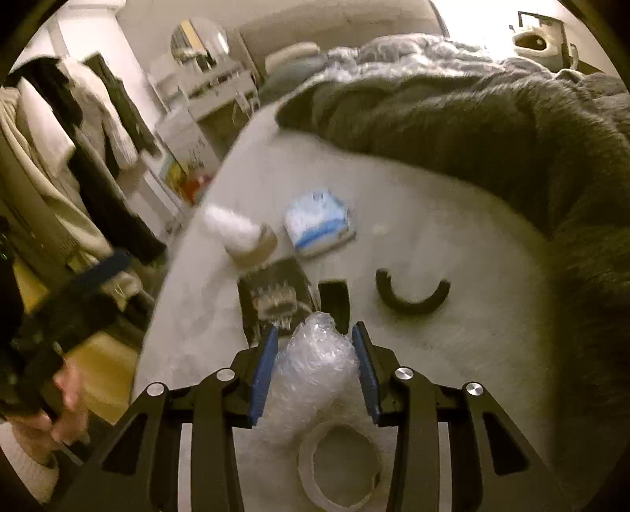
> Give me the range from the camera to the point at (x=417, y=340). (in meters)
0.135 m or so.
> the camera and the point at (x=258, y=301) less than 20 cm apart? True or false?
True
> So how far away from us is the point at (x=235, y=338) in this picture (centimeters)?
Approximately 18.3 cm.
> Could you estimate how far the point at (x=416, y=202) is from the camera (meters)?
Somewhere near 0.208 m.
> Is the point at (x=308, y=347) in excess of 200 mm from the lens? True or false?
False
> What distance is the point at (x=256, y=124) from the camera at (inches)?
28.2 in, roughly.
